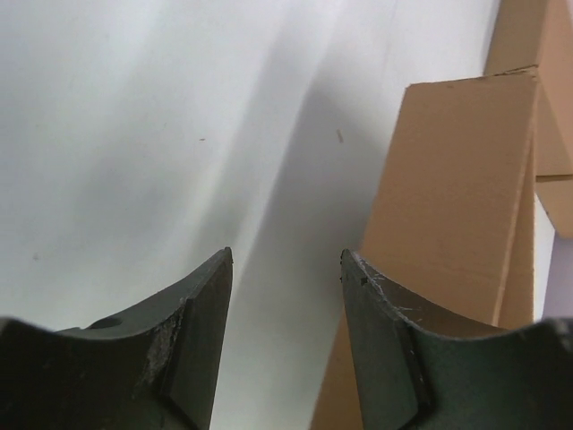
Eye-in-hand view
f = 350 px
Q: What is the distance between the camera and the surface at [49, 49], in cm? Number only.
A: 15.1
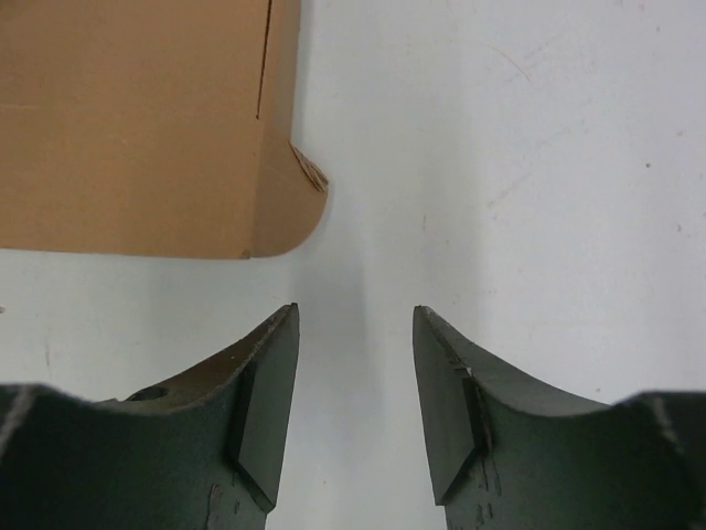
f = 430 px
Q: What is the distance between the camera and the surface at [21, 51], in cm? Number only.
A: 18.2
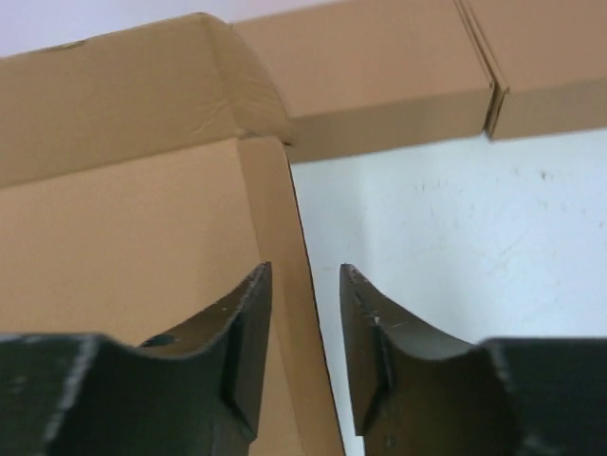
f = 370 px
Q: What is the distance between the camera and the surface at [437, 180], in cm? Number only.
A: 35.2
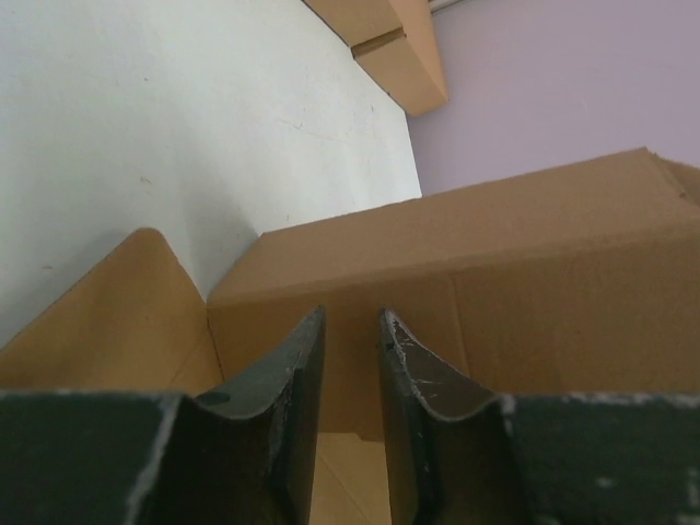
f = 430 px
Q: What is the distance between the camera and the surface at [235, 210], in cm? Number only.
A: 22.5
